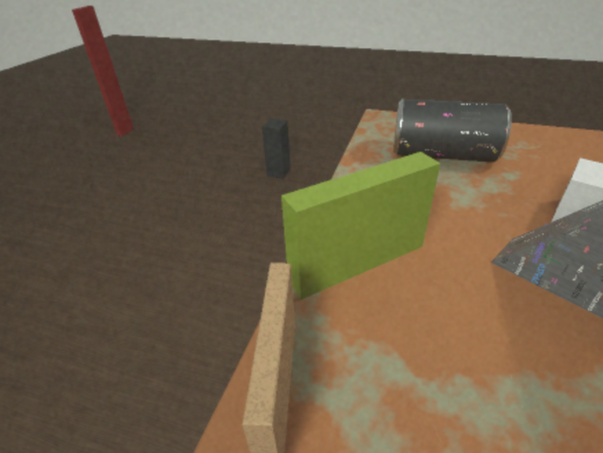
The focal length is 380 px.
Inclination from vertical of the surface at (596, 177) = 90°
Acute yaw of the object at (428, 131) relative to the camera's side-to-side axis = 12°
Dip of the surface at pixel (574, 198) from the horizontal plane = 90°
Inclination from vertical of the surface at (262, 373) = 90°
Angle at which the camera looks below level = 38°
